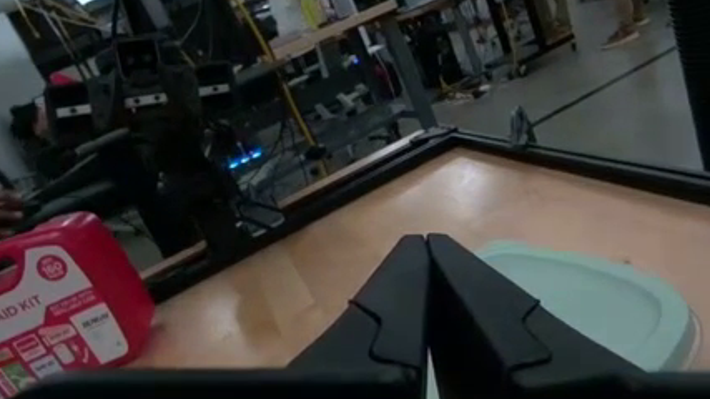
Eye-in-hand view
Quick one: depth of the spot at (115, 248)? 61.8 centimetres
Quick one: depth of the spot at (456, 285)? 8.2 centimetres
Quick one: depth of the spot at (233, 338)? 55.6 centimetres
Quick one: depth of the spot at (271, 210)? 78.9 centimetres
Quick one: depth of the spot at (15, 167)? 453.4 centimetres
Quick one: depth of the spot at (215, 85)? 59.6 centimetres
